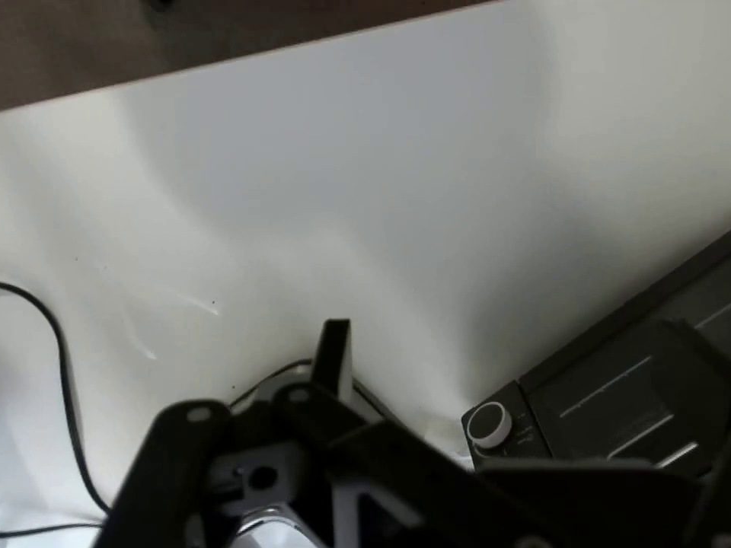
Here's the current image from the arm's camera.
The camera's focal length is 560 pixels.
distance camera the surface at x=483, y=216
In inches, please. That's 20.1 inches.
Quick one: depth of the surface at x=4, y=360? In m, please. The surface at x=4, y=360 sits about 0.598 meters away.
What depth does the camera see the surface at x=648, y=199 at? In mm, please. I'd say 492 millimeters.
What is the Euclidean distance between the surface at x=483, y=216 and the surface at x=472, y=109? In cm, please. ~9.6 centimeters
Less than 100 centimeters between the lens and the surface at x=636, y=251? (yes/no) yes
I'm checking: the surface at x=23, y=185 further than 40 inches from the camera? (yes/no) no
